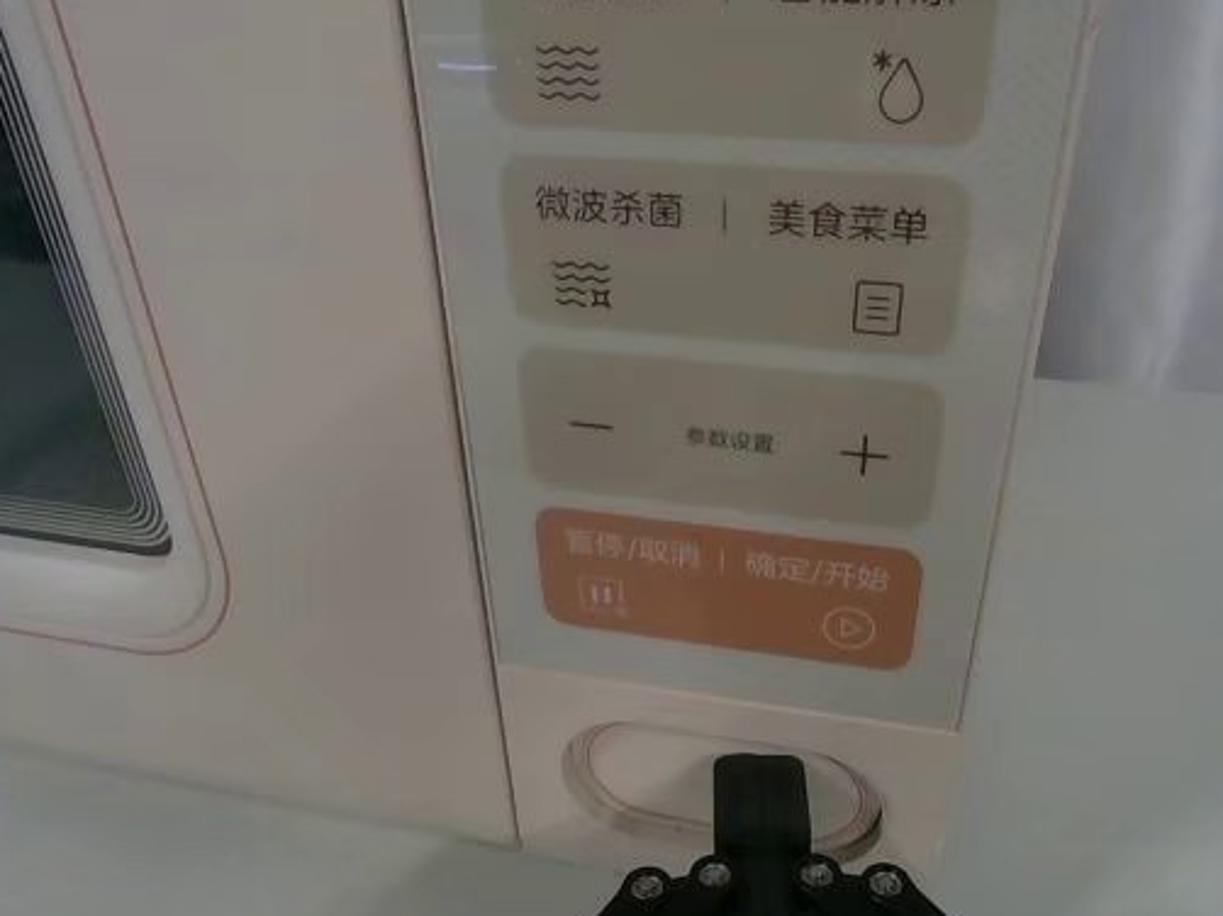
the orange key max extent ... 2in
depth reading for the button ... 7in
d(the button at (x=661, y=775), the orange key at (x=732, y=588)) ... 2in
